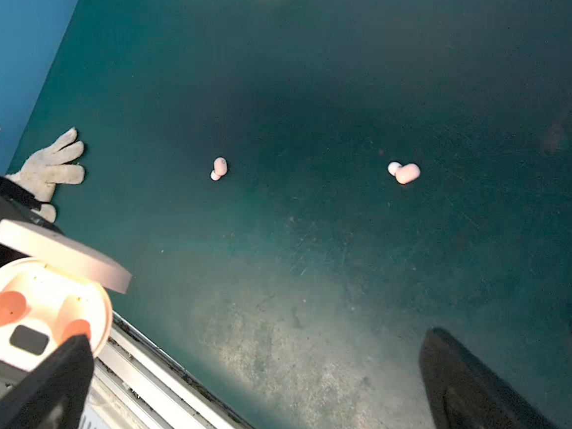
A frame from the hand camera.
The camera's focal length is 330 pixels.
> Which one is closer up, the pink charging case @ (40, 314) or the point at (75, 24)? Use a full sentence.
Of the pink charging case @ (40, 314) and the point at (75, 24), the lower depth value goes to the pink charging case @ (40, 314).
> How much distance separates the camera from the point at (302, 33)? Use a full sentence.
The range from the camera to the point at (302, 33) is 39.8cm.
> Give the depth of the pale work glove @ (52, 166) relative to the camera. Use a full sentence.
In this image, the depth of the pale work glove @ (52, 166) is roughly 51.8cm.
